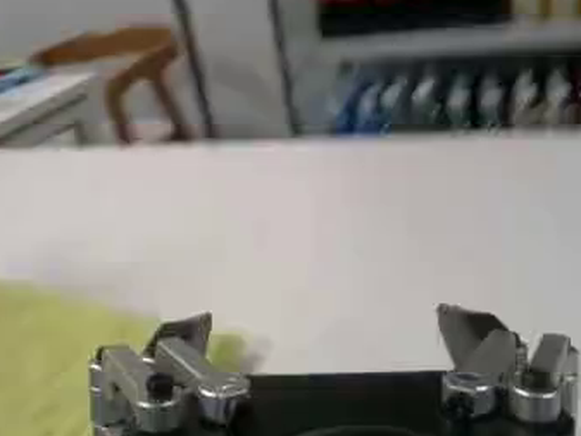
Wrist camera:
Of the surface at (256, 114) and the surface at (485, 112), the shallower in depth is the surface at (485, 112).
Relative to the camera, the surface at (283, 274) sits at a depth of 0.4 m.
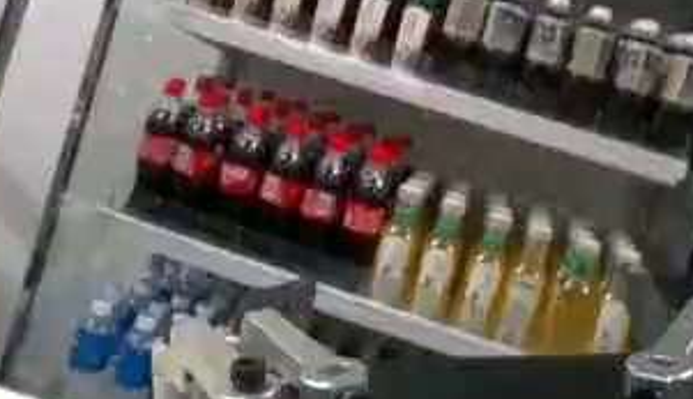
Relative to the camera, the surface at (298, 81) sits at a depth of 1.6 m.
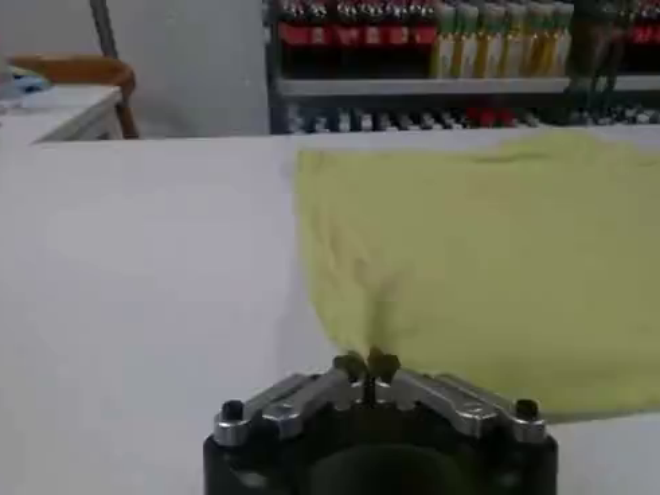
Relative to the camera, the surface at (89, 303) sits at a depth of 0.3 m.
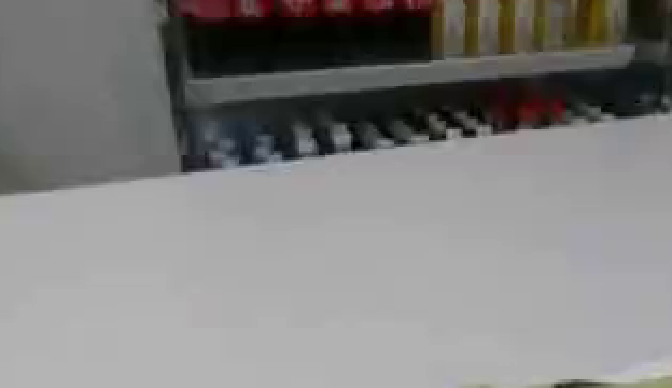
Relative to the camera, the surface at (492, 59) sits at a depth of 1.4 m.
